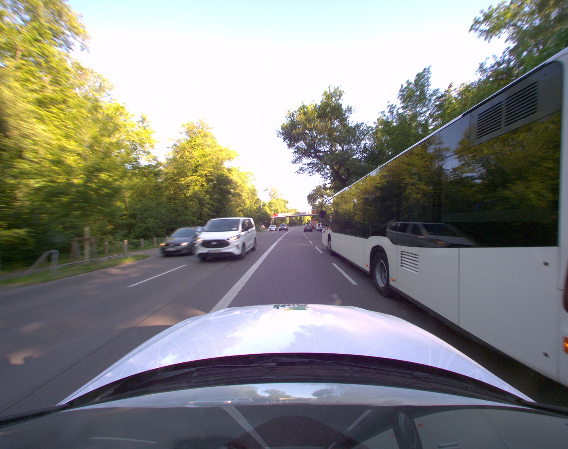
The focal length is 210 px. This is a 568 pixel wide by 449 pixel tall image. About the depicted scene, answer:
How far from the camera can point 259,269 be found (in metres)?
7.16

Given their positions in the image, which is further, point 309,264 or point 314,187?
point 314,187

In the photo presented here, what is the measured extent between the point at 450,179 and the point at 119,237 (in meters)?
20.2

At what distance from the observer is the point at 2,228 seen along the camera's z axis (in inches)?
410

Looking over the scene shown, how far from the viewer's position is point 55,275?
7.11 m

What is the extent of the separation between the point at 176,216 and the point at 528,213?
2558cm

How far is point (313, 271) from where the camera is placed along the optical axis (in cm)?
691

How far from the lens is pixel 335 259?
30.7ft

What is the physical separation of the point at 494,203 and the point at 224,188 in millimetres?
33527

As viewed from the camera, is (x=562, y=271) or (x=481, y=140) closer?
(x=562, y=271)

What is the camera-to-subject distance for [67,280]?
6.52 m

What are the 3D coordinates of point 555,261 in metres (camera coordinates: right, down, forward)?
(1.94, 0.27, 1.54)

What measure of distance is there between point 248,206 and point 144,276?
53.8 m

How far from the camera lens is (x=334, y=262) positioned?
8.58 meters

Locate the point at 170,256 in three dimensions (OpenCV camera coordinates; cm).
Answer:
(-630, 176, 1140)

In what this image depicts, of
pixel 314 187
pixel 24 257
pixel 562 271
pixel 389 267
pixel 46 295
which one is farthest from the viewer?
pixel 314 187

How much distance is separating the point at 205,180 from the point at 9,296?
84.9 feet

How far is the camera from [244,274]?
6.62 meters

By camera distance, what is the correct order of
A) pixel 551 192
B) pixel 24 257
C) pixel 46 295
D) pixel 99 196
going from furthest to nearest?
pixel 24 257
pixel 99 196
pixel 46 295
pixel 551 192

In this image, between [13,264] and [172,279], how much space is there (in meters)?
9.33

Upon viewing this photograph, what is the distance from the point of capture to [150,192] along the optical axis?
2730 cm

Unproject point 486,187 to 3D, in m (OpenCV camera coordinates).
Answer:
(1.99, -0.35, 2.13)
